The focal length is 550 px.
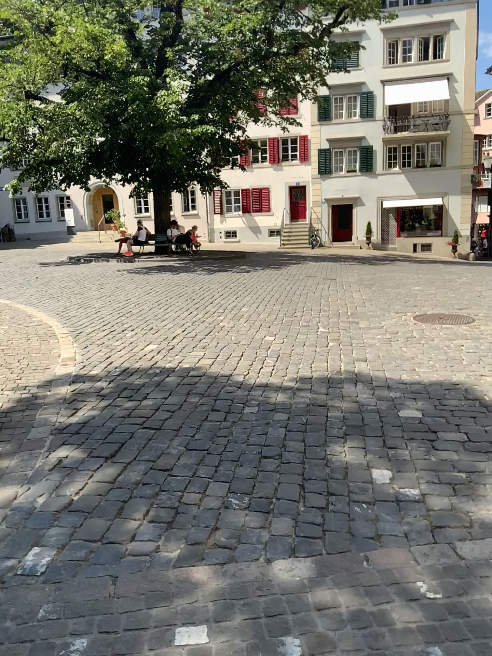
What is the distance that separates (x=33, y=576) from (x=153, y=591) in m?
0.55

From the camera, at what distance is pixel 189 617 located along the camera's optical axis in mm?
2031

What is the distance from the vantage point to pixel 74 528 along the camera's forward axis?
2693 mm

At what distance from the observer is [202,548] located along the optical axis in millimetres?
2488

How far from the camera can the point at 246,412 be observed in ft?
13.6

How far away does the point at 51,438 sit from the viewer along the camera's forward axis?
12.5ft

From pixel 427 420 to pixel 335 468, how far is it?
1.04m

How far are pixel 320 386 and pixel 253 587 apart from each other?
8.54ft

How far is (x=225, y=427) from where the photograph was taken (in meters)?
3.87

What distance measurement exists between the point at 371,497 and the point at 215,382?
2.24 metres

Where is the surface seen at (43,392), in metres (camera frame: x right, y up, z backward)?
(-1.78, -0.58, -4.78)

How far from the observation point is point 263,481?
310 centimetres

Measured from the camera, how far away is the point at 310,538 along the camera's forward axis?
2.56m

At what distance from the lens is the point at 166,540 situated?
2.56m

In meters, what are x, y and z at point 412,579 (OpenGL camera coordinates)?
(0.68, -1.03, -2.23)

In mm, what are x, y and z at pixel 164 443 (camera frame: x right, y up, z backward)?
(-552, -779, -3627)

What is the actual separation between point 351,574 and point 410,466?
1.13 m
